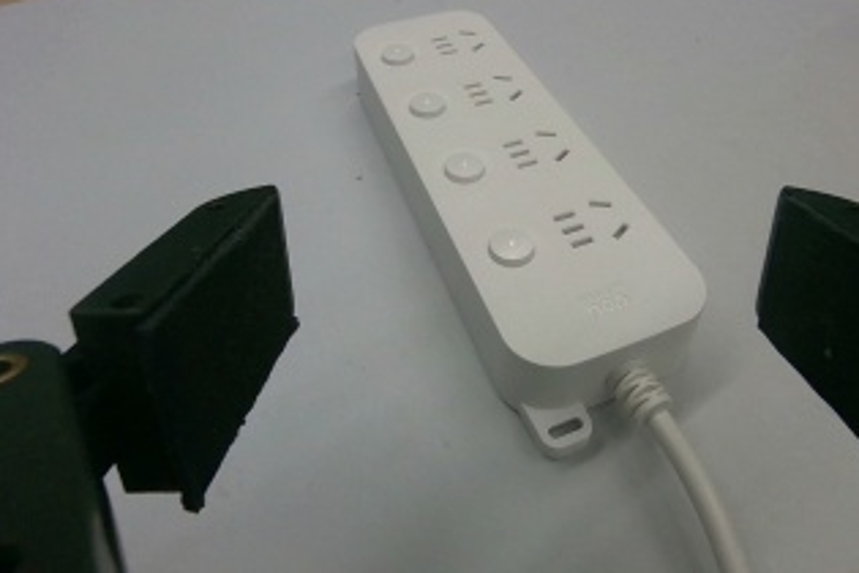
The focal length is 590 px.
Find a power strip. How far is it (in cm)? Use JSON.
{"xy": [576, 285], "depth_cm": 18.3}
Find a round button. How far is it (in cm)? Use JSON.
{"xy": [511, 244], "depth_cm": 19.2}
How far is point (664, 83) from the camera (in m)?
0.31
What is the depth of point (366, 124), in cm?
28.8
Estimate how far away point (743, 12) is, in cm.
36.0
